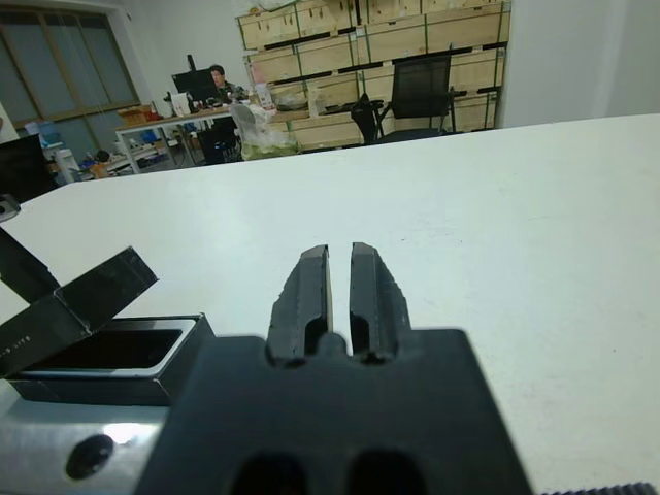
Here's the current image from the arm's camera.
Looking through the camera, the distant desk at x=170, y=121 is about 2.69 meters away.
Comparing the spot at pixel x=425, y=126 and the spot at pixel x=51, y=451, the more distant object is the spot at pixel x=425, y=126.
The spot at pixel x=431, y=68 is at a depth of 2.00 meters.
